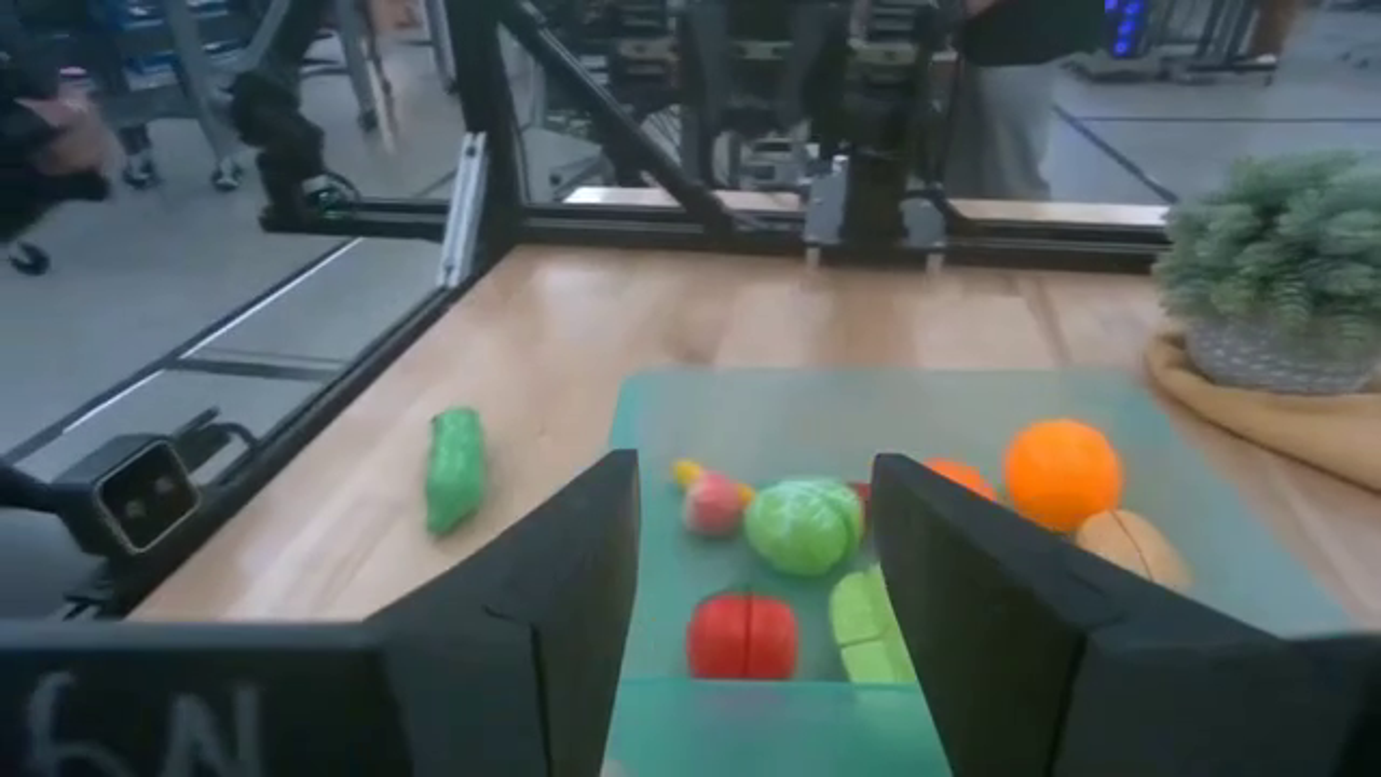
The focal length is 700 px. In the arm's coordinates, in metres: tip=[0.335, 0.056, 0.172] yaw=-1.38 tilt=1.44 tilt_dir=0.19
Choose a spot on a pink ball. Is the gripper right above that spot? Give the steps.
Pink ball: at (713, 514)
Where the gripper would land: below the picture
Gap right in the picture: about -0.002 m
Gap up in the picture: about 0.183 m
Picture right, in the arm's axes = (cos(yaw), sin(yaw)) = (cos(-1.38), sin(-1.38)) = (0.190, -0.982)
Picture up, in the arm's axes = (-sin(yaw), cos(yaw)) = (0.982, 0.190)
Move = gap right * picture right + gap up * picture up = -0.002 * (0.190, -0.982) + 0.183 * (0.982, 0.190) = (0.179, 0.037) m
Goal = tip + move = (0.335, 0.056) + (0.179, 0.037) = (0.514, 0.093) m
Distance to move = sqrt(0.179^2 + 0.037^2) = 0.183 m
Lined up (within 0.02 m)? 0.183 >= 0.02, so no
